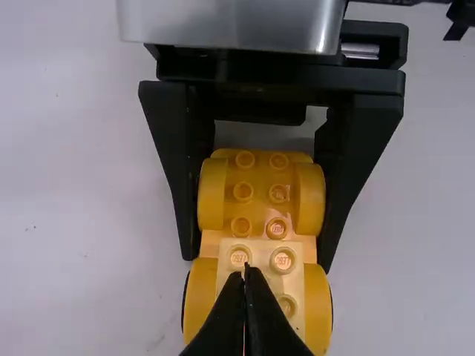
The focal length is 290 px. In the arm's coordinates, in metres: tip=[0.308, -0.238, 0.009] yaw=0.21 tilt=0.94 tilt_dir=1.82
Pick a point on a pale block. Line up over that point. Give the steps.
Pale block: at (262, 259)
Going straight down, the gripper lands at: (249, 299)
Offset right in the image: about 0.005 m
Offset up in the image: about 0.011 m
Image right, in the arm's axes = (cos(yaw), sin(yaw)) = (cos(0.21), sin(0.21)) = (0.978, 0.208)
Image up, in the arm's axes = (-sin(yaw), cos(yaw)) = (-0.208, 0.978)
Move = offset right * image right + offset up * image up = 0.005 * (0.978, 0.208) + 0.011 * (-0.208, 0.978) = (0.003, 0.012) m
New position = tip + move = (0.308, -0.238) + (0.003, 0.012) = (0.311, -0.226) m
Distance to move = sqrt(0.003^2 + 0.012^2) = 0.012 m
Lined up to begin with (within 0.02 m)? 0.012 < 0.02, so yes
